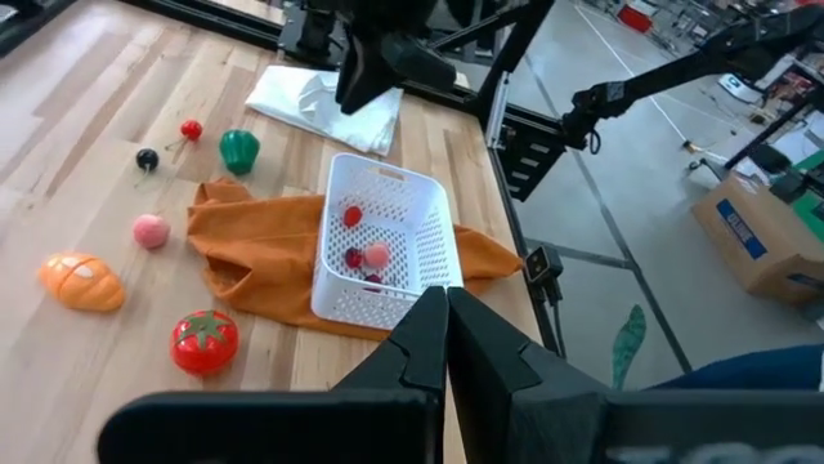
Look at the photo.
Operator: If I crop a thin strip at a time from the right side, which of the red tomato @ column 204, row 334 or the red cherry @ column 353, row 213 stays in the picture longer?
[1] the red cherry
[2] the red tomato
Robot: 2
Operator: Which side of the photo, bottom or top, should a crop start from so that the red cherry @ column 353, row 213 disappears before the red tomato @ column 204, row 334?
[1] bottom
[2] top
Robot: 2
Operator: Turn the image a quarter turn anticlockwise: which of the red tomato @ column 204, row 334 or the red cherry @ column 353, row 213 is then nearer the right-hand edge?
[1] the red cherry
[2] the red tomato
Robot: 2
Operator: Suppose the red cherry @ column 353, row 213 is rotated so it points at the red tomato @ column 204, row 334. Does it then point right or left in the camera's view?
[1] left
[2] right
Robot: 1
